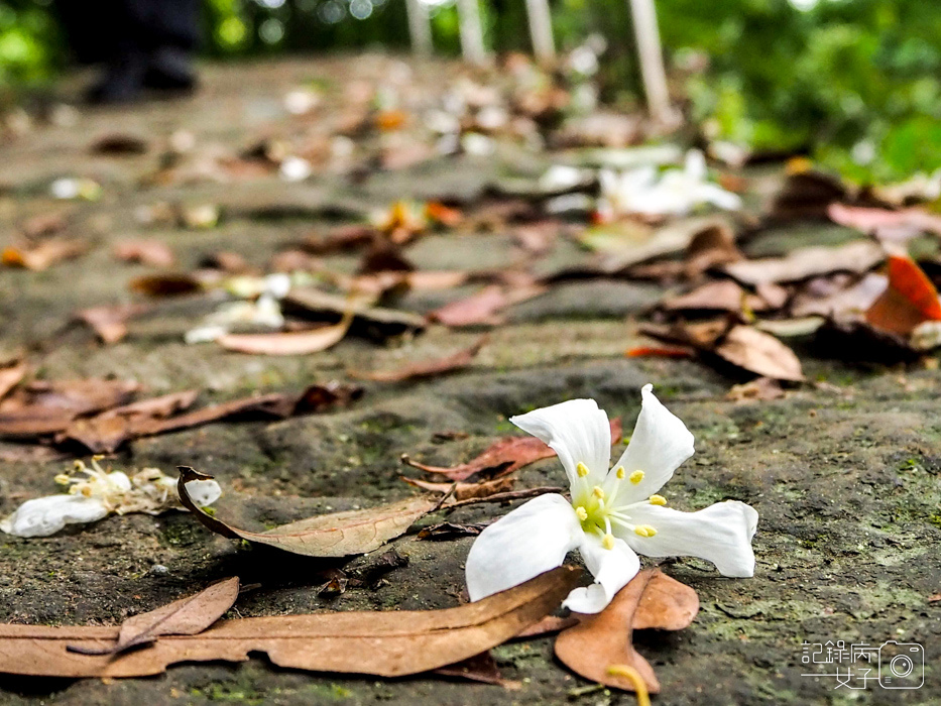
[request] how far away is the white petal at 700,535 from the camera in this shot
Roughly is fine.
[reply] 8 inches
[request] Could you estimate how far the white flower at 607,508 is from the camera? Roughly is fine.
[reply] 8 inches
